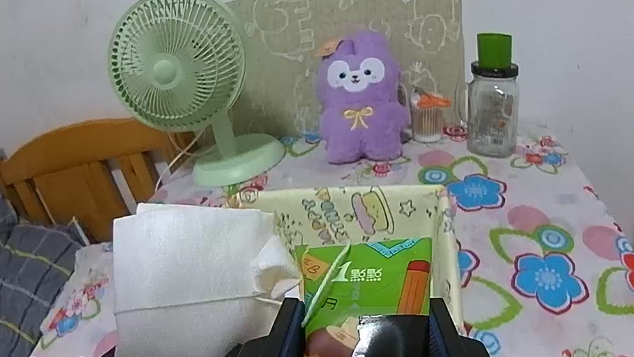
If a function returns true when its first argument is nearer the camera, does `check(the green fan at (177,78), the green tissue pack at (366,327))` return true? no
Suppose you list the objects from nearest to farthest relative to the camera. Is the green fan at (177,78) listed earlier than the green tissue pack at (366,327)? no
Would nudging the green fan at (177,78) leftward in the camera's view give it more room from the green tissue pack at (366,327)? yes
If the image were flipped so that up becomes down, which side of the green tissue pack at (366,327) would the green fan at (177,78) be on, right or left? left
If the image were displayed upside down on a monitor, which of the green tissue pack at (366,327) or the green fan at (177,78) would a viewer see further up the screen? the green tissue pack
